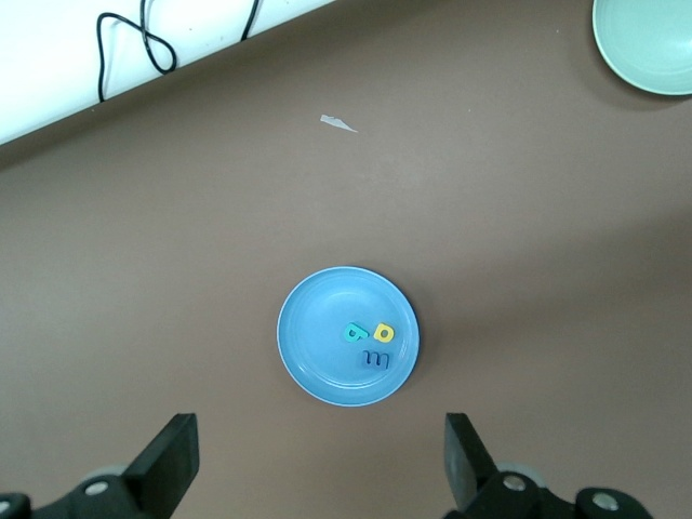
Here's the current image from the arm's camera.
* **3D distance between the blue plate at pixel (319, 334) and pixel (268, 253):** 14 cm
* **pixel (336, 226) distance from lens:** 58 cm
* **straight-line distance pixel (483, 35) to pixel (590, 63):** 13 cm
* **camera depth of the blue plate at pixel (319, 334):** 60 cm
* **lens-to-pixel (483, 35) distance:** 53 cm
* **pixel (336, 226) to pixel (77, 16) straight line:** 46 cm
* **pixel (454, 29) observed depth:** 53 cm
